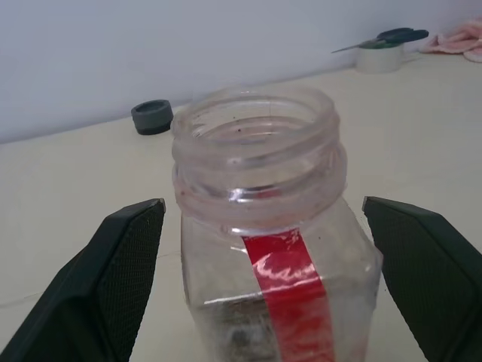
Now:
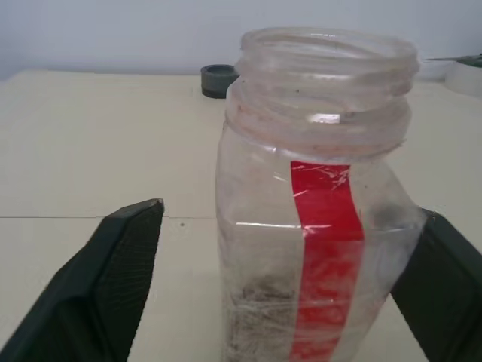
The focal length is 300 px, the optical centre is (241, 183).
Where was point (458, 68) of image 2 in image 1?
[362, 52]
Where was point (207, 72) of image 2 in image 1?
[137, 113]
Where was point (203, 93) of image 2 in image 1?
[139, 133]
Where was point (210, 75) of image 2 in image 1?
[141, 114]
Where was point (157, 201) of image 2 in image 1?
on the gripper
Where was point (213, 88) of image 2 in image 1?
[147, 126]
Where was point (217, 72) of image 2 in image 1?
[147, 110]
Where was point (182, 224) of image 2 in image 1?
hidden
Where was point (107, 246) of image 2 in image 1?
on the gripper
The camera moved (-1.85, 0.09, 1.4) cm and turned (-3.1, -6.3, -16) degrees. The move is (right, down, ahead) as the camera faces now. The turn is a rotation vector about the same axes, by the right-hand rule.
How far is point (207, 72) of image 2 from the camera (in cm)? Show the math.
Same point in image 1: (137, 113)
Lens distortion: small
Corrected for the turn = (137, 113) rotated by (3.1, 6.3, 16) degrees = (196, 77)
Shift in x = 196 - 207 = -11 px
Pixels from centre = 196 - 241 = -45 px
Depth = (focal length · move right - pixels from centre · move ahead) / shift = (300 · (-1.85) - (-45) · 1.4) / (-11) = (-555 - (-63)) / (-11) = -492 / (-11) = 44.7 cm
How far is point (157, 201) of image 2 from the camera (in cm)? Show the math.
Same point in image 1: it moves with the camera, so can't triangulate
Depth by eye ≈ 9.5 cm
